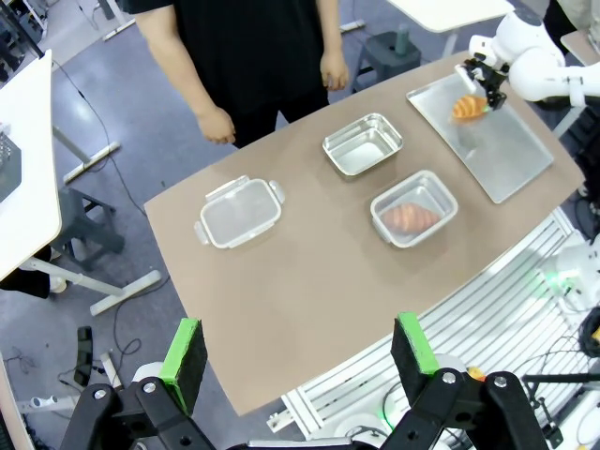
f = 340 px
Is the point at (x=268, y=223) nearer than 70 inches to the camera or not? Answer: Yes.
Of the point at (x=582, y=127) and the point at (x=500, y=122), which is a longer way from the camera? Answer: point at (x=582, y=127)
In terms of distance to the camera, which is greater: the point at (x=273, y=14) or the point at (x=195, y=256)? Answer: point at (x=195, y=256)
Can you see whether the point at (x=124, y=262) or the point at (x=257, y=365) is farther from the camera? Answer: point at (x=124, y=262)
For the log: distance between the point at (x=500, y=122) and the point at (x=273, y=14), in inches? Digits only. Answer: 28.3
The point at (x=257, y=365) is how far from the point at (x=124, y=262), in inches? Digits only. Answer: 55.7
